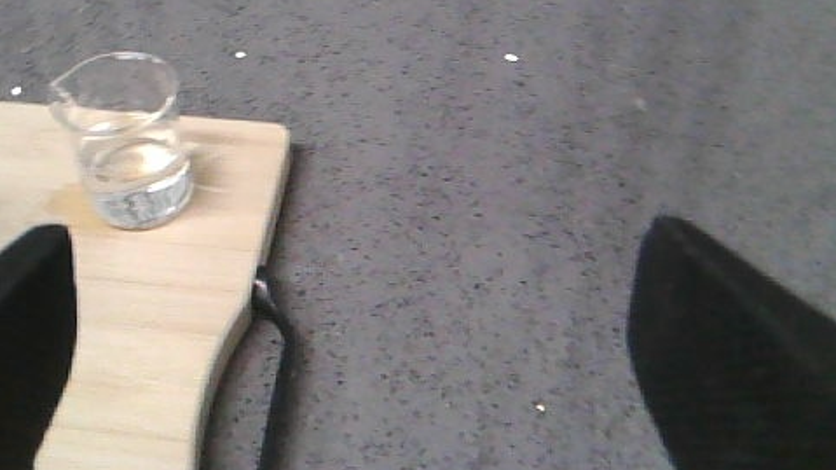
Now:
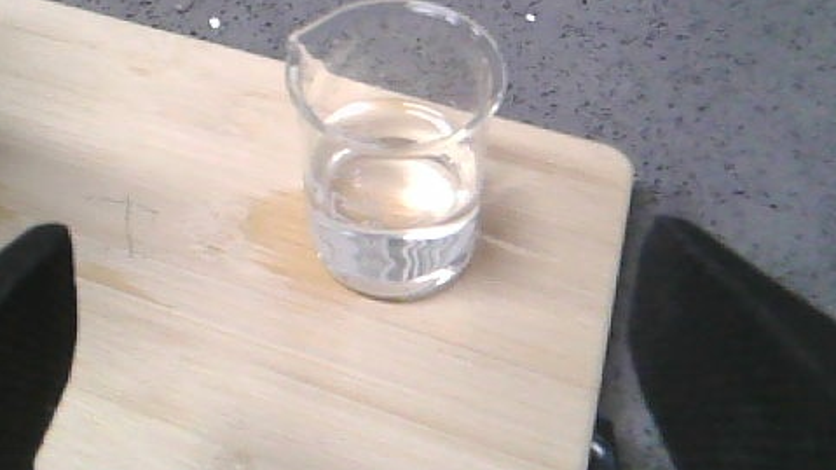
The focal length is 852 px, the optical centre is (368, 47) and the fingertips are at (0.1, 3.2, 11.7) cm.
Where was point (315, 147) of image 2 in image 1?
[81, 150]
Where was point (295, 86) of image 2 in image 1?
[60, 113]
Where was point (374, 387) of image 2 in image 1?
[133, 274]
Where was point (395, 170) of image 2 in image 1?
[134, 155]
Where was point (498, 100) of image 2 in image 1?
[172, 98]
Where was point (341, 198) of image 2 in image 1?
[103, 177]
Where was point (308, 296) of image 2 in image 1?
[91, 237]
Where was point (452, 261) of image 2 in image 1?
[177, 201]
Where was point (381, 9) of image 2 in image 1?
[104, 60]
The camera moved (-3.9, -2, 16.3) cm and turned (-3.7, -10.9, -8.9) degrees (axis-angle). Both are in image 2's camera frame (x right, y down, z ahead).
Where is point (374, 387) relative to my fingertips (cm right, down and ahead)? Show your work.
Same point in image 1: (133, 274)
Lens distortion: small
With the camera's turn undone = (133, 274) rotated by (3.7, 10.9, 8.9) degrees = (276, 184)
Shift in y = 184 - 387 = -203 px
Pixels from centre = 184 - 47 = 137 px
Depth = (focal length · move down - pixels from centre · move ahead) / shift = (852 · (-2) - 137 · 16.3) / (-203) = (-1704 - 2233.1) / (-203) = -3937.1 / (-203) = 19.4 cm
Right of the camera = (x - centre x) · depth / focal length = (374 - 368) · 19.4 / 852 = 0.1 cm
Down from the camera = (y - centre y) · depth / focal length = (387 - 47) · 19.4 / 852 = 7.7 cm
From the fingertips = (right, down, depth) - fingertips = (0.1, 7.7, 19.4) - (0.1, 3.2, 11.7) = (0.0, 4.5, 7.7) cm
Between the fingers? no
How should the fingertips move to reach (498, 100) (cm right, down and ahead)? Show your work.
Same point in image 1: (172, 98)
Lens distortion: small
With the camera's turn undone = (172, 98) rotated by (3.7, 10.9, 8.9) degrees = (336, 25)
Shift in x = 336 - 498 = -162 px
Pixels from centre = 336 - 368 = -32 px
Depth = (focal length · move right - pixels from centre · move ahead) / shift = (852 · (-3.9) - (-32) · 16.3) / (-162) = (-3322.8 - (-521.6)) / (-162) = -2801.2 / (-162) = 17.3 cm
Right of the camera = (x - centre x) · depth / focal length = (498 - 368) · 17.3 / 852 = 2.6 cm
Down from the camera = (y - centre y) · depth / focal length = (100 - 47) · 17.3 / 852 = 1.1 cm
From the fingertips = (right, down, depth) - fingertips = (2.6, 1.1, 17.3) - (0.1, 3.2, 11.7) = (2.5, -2.1, 5.6) cm
Between the fingers? no
